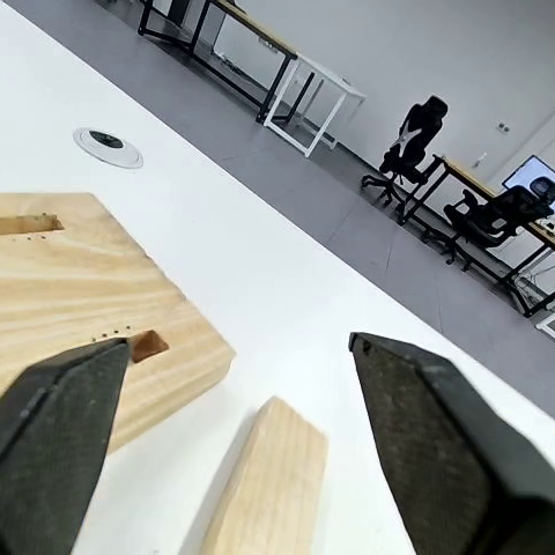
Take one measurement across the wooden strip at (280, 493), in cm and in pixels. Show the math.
True span ≈ 3.8 cm
Edges: (233, 473), (317, 509)
Span in the image = √((317 - 233)² + (509 - 473)²) = 91 px
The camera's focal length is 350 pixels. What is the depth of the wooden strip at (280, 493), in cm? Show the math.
Distance = focal length × true span / span in the image = 350 × 3.8 / 91 = 14.6 cm
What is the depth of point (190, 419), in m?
0.17
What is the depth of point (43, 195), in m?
0.19
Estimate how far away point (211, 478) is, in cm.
15.7
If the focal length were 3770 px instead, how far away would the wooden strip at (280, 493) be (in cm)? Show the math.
Distance = focal length × true span / span in the image = 3770 × 3.8 / 91 = 157.4 cm
